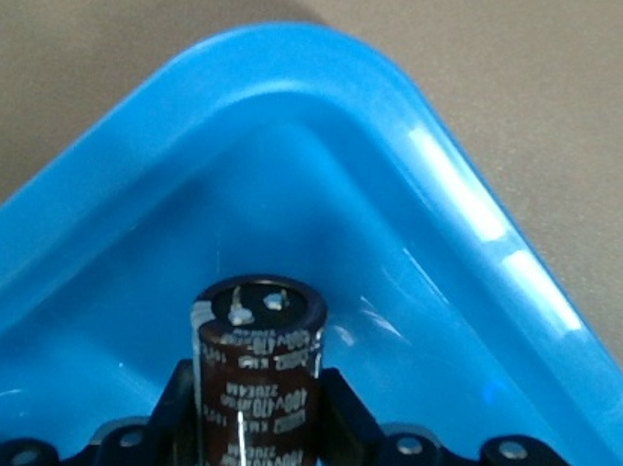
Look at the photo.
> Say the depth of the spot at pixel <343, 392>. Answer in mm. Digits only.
145
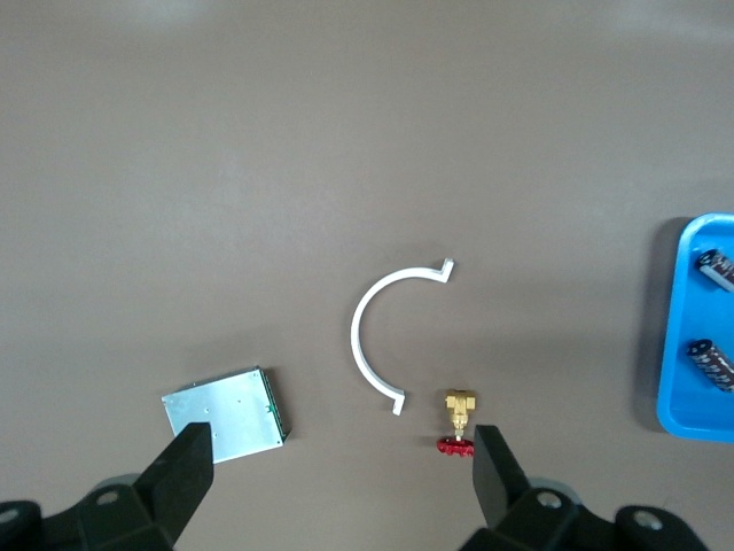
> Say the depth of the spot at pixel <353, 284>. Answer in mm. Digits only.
554
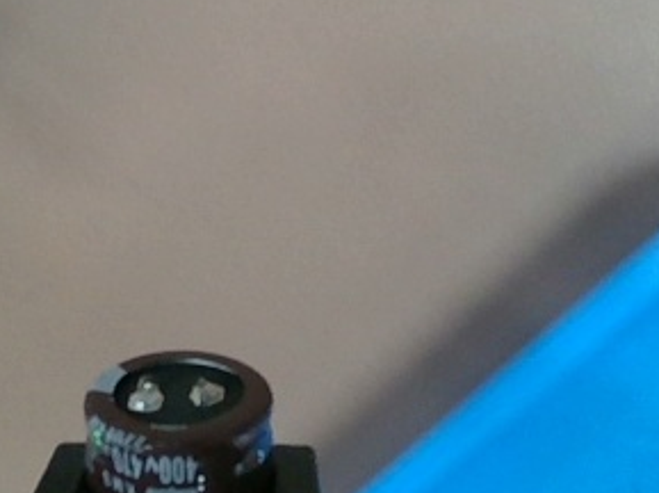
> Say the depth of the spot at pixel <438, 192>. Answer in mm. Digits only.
331
